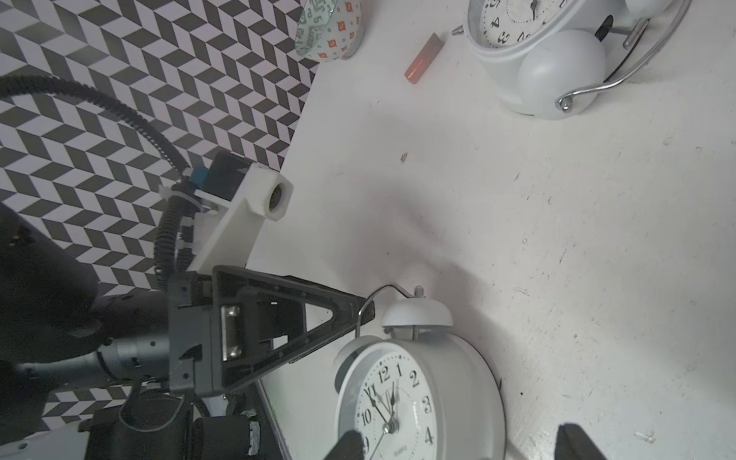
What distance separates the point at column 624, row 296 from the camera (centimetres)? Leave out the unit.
15.3
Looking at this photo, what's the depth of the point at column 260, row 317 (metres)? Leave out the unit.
0.225
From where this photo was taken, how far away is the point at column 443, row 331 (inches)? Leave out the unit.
8.6
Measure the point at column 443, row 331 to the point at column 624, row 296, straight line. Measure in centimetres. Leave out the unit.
10.9
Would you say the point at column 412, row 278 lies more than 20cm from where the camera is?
Yes
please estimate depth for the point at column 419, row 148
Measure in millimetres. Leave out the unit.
325
